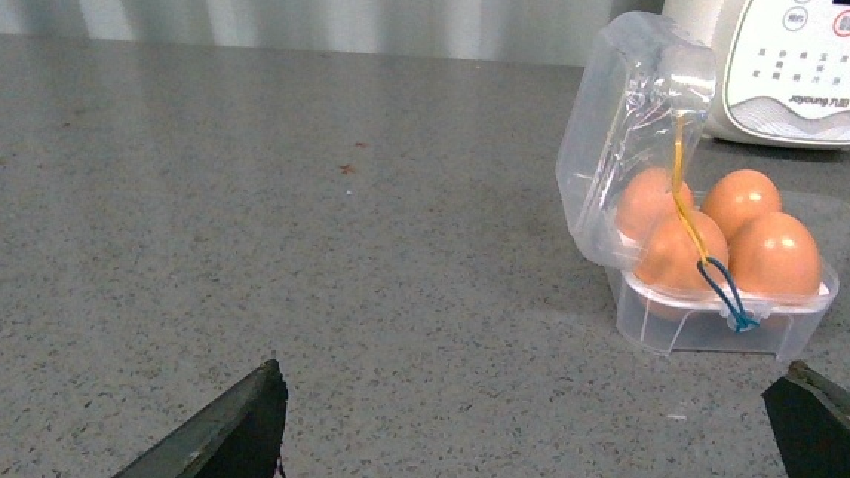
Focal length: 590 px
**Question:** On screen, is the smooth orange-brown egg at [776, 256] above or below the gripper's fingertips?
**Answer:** above

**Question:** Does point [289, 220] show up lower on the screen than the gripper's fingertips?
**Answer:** no

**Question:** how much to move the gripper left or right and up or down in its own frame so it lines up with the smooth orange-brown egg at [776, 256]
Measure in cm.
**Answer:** 12.0 cm right, 5.5 cm down

